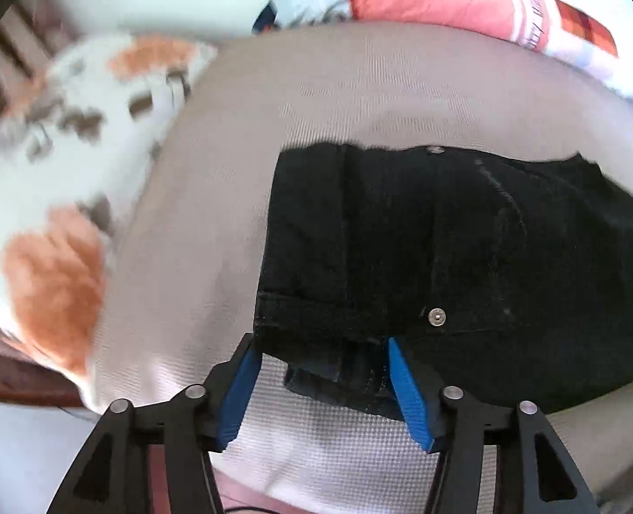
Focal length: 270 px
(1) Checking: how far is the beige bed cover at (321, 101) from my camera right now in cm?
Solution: approximately 26.0 centimeters
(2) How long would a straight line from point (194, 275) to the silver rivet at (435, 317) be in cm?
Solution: approximately 18.5 centimeters
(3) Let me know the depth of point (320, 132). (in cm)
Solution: approximately 24.1 centimeters
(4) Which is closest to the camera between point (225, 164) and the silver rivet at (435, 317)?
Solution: the silver rivet at (435, 317)
